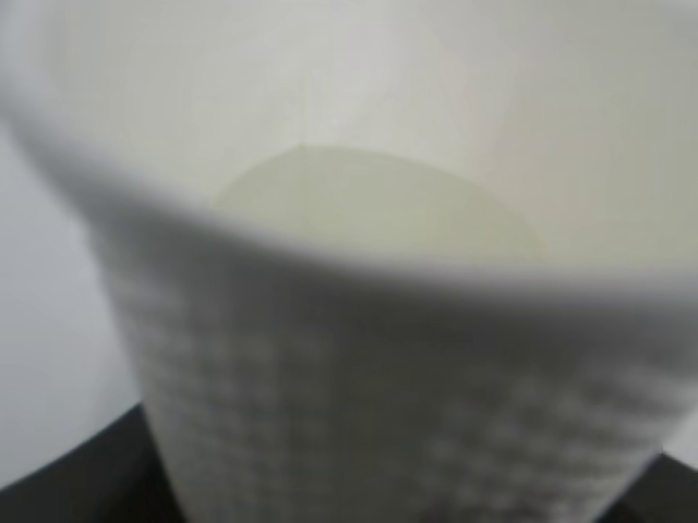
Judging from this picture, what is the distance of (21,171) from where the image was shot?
9.53 inches

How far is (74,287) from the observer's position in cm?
19.6

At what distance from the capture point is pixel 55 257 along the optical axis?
8.06 inches

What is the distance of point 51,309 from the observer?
0.609 feet

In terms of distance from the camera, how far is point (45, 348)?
0.570 feet

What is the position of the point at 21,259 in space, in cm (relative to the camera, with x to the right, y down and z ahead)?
(-12.2, 0.6, 20.1)

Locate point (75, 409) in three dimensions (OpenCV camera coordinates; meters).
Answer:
(-0.080, 0.049, 0.159)

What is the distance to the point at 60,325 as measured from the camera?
0.596 feet

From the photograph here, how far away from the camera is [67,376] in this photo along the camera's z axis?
0.167 m

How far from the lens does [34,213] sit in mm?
222

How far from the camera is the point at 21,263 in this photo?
200 millimetres
